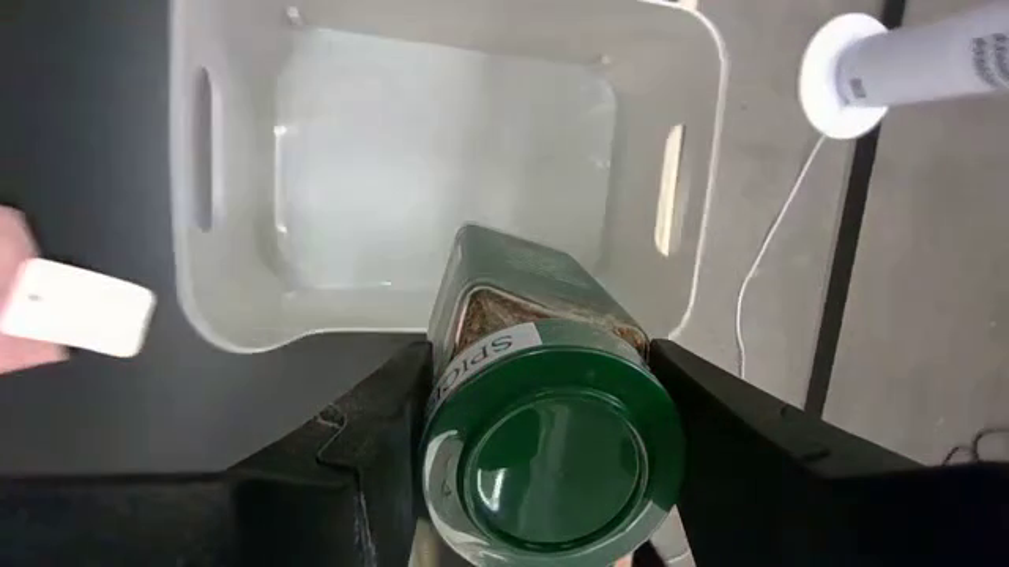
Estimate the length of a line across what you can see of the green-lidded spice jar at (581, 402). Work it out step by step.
Real size ≈ 3.9 cm
Opposite edges: (434, 393), (675, 409)
Size in the image = √((675 - 434)² + (409 - 393)²) = 242 px
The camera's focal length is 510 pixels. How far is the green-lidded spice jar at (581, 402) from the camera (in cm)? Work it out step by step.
Depth = focal length × real size / size in the image = 510 × 3.9 / 242 = 8.2 cm
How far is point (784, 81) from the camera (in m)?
1.141
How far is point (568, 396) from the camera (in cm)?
7.9
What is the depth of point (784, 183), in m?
1.191
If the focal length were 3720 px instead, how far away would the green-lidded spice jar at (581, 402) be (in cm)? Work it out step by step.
Depth = focal length × real size / size in the image = 3720 × 3.9 / 242 = 60.0 cm
